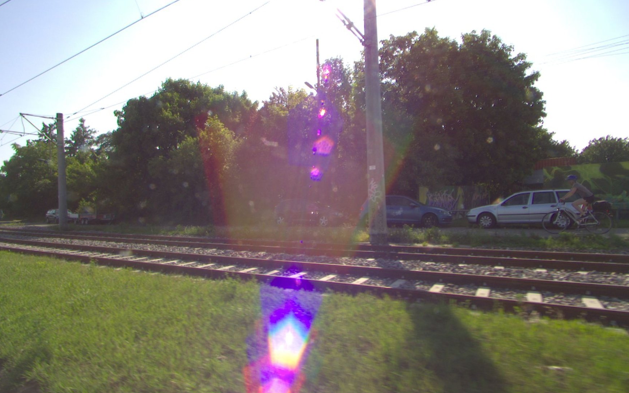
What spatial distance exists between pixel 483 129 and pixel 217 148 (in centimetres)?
2051

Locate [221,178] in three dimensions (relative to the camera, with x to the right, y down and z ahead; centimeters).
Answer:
(-625, -115, 2369)

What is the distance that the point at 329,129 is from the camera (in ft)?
70.4

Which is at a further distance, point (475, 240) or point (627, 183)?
point (627, 183)

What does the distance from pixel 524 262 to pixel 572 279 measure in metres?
1.11

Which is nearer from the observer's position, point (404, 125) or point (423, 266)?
point (423, 266)

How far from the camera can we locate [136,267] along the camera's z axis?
7.67 meters

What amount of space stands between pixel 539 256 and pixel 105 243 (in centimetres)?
1392

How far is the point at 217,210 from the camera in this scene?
81.6 ft

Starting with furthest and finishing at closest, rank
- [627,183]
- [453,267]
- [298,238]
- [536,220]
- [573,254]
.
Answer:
[627,183], [536,220], [298,238], [573,254], [453,267]

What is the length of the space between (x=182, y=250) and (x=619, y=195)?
2301 cm

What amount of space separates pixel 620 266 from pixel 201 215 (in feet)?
76.3

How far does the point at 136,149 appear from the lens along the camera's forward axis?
27993 millimetres

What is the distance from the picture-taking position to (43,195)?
4616 cm

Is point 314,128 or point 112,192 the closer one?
point 314,128

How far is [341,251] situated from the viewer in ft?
28.7

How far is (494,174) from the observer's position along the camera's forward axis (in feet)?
93.3

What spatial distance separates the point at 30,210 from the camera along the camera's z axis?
4658 centimetres

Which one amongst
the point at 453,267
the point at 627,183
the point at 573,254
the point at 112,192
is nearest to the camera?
the point at 453,267

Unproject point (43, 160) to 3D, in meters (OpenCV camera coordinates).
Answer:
(-37.57, -4.84, 48.16)

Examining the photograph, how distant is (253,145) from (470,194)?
18812 millimetres

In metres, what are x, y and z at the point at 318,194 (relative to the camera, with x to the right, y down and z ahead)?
(0.22, -0.11, 21.44)

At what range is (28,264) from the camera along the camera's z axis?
22.3 ft
